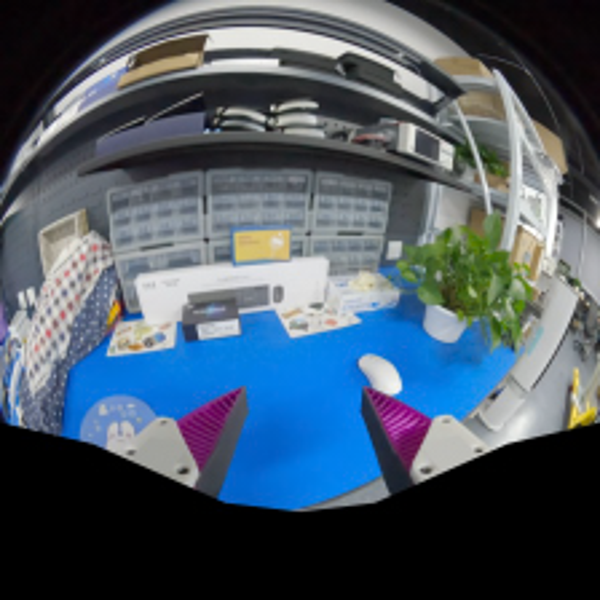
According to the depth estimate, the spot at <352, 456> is 30.3 cm from the camera.
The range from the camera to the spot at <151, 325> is 54.9 cm.
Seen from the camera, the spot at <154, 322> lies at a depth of 54.9 cm.
